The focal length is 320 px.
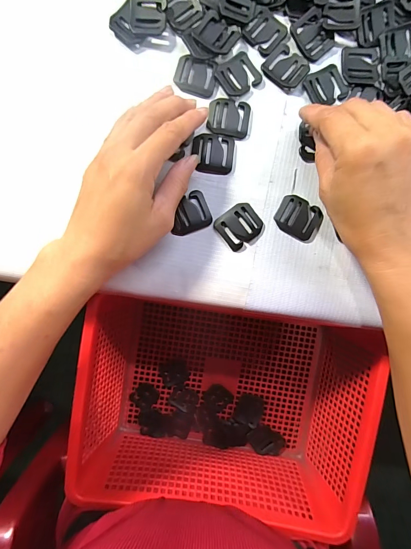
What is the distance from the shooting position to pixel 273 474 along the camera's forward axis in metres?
0.385

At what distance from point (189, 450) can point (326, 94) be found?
41.6 centimetres

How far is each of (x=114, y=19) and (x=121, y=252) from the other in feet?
0.661

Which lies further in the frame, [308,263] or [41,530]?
[41,530]

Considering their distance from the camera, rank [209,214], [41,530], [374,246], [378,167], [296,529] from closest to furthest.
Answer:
[378,167], [374,246], [209,214], [296,529], [41,530]

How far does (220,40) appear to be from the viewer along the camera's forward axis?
265 millimetres

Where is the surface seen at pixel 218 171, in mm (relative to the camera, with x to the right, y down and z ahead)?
(11, -86, 266)

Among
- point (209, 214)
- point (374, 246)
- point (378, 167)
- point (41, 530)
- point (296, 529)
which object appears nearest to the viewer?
point (378, 167)

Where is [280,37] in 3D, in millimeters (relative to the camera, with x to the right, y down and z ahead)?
(64, -202, 269)

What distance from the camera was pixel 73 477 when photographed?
1.057 feet

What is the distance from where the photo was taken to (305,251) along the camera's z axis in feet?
0.875

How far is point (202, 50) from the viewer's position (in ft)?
0.862

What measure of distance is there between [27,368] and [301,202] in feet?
0.801

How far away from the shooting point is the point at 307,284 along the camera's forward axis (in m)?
0.266

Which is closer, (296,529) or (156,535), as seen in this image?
(156,535)

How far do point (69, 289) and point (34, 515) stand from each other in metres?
0.382

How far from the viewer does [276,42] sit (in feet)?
0.883

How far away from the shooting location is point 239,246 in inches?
10.42

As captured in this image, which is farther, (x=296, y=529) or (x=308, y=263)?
(x=296, y=529)

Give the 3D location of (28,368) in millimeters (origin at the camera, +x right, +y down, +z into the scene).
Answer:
(-125, 67, 225)

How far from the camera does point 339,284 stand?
26.6 centimetres

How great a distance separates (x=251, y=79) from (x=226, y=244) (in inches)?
5.57

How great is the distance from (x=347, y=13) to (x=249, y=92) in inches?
4.06
